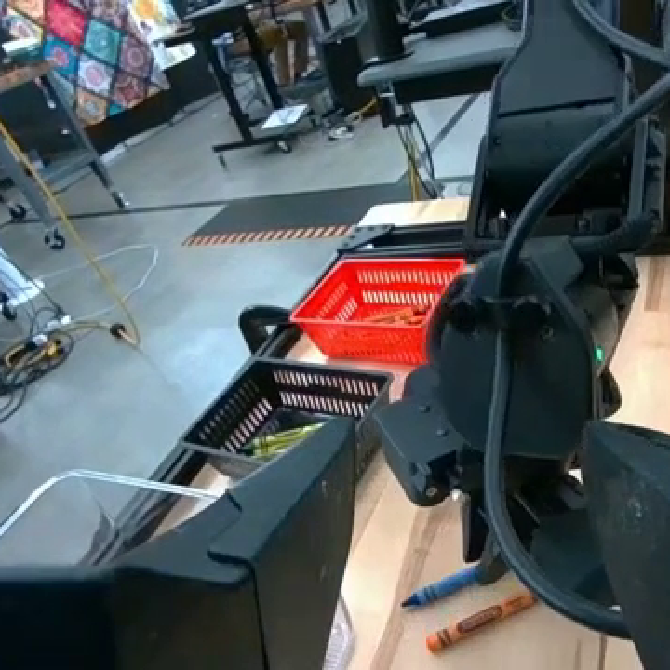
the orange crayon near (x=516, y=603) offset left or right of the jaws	Right by 49 mm
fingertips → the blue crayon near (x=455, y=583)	306 mm
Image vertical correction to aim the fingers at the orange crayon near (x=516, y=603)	Down
